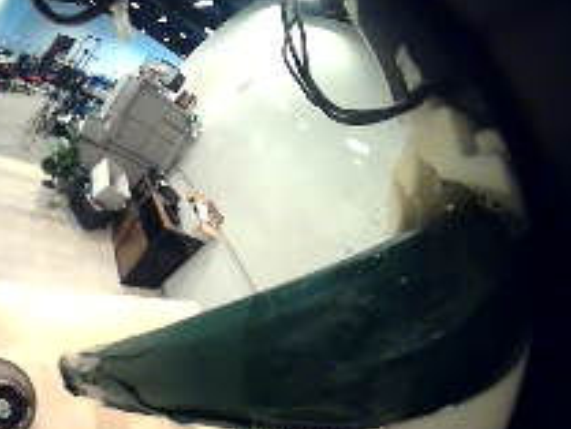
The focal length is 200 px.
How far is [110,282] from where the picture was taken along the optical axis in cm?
114.4

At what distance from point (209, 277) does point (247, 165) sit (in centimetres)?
96.9

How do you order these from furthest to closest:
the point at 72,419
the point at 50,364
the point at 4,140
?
the point at 4,140 → the point at 50,364 → the point at 72,419

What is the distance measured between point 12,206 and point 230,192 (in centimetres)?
189.4

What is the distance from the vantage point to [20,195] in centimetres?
80.6

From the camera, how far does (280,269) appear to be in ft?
4.40

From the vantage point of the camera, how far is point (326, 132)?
1.63 m

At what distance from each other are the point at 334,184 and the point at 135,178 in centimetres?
191.0

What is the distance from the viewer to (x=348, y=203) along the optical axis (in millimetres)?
1386

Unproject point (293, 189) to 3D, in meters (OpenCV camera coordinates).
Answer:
(0.059, -0.166, 1.542)

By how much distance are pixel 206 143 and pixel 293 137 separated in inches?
36.81

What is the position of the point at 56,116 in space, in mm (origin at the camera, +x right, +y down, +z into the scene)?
(-2940, -1952, 1793)

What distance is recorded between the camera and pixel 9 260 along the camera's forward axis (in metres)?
0.45

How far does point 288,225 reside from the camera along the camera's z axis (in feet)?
4.76

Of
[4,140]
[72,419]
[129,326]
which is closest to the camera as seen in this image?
[72,419]

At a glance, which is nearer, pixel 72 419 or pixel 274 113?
pixel 72 419

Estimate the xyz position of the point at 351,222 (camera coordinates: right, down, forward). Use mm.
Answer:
(392, 31, 1336)

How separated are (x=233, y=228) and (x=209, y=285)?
1.595ft

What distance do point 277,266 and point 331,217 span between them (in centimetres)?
45.6

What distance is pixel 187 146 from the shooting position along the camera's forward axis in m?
2.22

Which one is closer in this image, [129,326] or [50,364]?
[50,364]

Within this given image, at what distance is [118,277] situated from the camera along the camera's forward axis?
49.70 inches
